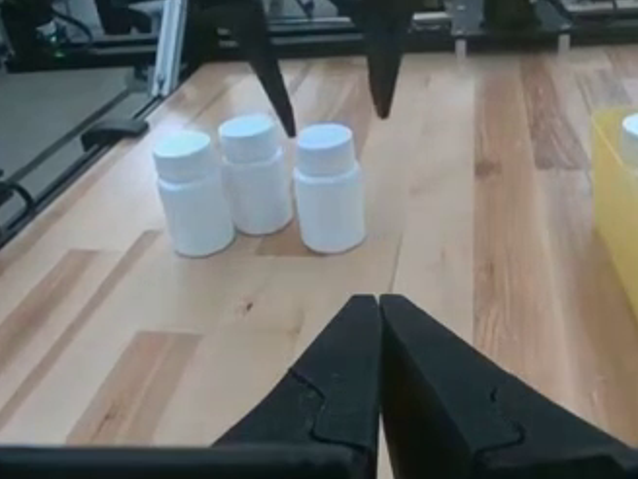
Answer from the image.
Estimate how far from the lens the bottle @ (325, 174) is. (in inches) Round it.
roughly 14in
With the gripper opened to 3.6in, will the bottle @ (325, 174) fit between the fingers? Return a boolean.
true
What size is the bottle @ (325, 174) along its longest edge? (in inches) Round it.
roughly 3in
